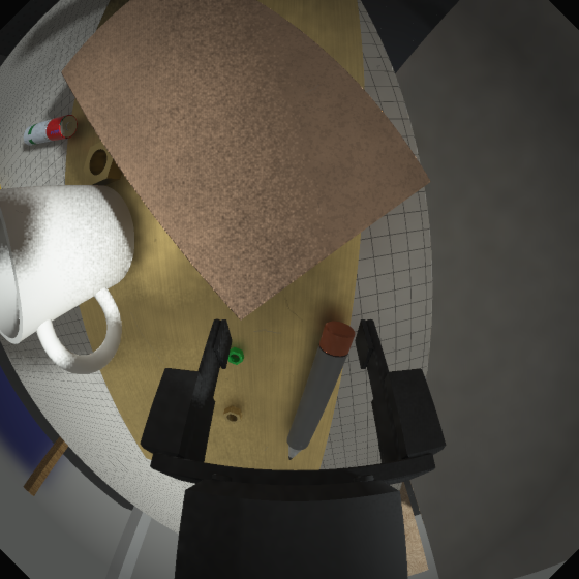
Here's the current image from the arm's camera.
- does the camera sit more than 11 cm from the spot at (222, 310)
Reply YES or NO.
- YES
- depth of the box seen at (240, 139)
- roughly 7.4 cm
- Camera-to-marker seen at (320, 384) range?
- roughly 13.6 cm
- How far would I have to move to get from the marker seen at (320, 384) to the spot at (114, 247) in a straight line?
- roughly 14.3 cm
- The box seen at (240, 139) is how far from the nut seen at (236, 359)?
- roughly 12.6 cm
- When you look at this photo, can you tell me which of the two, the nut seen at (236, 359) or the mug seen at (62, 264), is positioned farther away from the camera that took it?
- the nut
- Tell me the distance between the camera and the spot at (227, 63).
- roughly 6.3 cm
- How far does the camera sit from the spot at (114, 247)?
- roughly 10.8 cm
